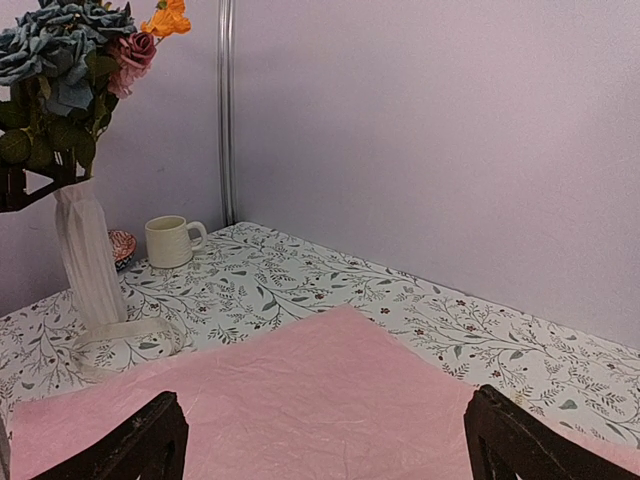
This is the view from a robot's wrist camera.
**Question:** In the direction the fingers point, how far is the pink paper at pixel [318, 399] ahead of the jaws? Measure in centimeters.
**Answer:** The pink paper at pixel [318, 399]: 19.5 cm.

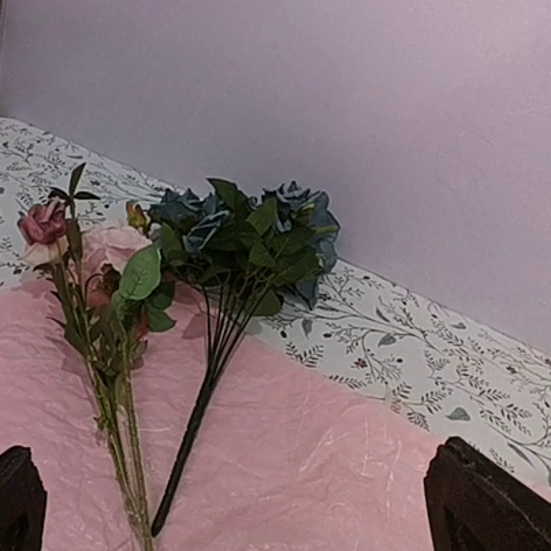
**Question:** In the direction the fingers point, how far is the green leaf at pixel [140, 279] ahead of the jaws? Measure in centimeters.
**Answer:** The green leaf at pixel [140, 279]: 27.6 cm.

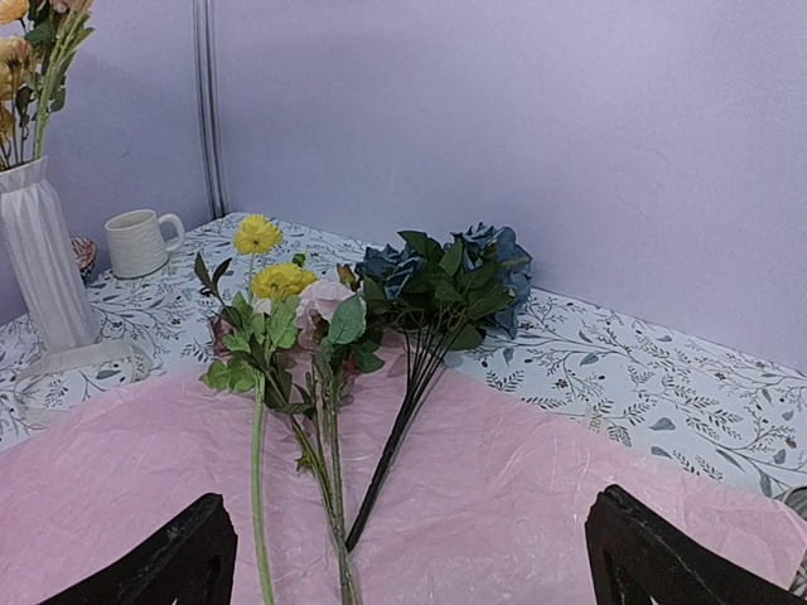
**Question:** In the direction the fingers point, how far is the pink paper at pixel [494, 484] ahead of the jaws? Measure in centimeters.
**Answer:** The pink paper at pixel [494, 484]: 15.5 cm.

